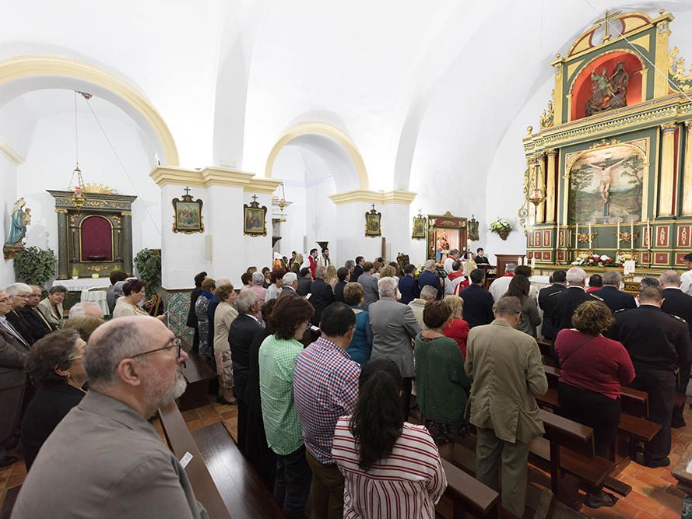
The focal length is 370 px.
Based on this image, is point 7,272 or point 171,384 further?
point 7,272

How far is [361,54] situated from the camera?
954 centimetres

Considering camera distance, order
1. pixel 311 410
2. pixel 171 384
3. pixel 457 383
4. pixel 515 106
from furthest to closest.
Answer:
1. pixel 515 106
2. pixel 457 383
3. pixel 311 410
4. pixel 171 384

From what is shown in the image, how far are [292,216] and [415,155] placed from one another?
7.12 meters

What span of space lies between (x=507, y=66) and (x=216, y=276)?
1180 centimetres

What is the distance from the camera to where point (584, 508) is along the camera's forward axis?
298 cm

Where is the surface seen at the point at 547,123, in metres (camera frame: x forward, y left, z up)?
(12.70, -6.85, 4.63)

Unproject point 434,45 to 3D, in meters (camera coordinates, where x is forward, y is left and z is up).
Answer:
(9.77, -2.33, 5.63)

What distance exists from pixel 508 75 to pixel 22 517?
1538 centimetres

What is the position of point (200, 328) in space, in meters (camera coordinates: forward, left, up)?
(5.55, 2.21, -1.05)

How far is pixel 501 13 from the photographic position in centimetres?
1037

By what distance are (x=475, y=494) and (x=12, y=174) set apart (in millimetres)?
14256

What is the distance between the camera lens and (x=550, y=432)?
2.89 meters

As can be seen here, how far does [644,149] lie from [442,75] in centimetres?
606

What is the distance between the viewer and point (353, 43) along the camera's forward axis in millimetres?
9280

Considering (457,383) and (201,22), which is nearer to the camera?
(457,383)

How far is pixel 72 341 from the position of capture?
2037mm

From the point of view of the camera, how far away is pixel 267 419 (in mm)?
2608

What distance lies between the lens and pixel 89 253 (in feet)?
40.6

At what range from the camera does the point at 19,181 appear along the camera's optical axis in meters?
11.3

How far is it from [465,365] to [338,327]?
119 centimetres

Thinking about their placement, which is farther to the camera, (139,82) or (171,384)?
(139,82)

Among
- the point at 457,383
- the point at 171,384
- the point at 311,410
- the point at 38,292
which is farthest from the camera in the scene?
the point at 38,292
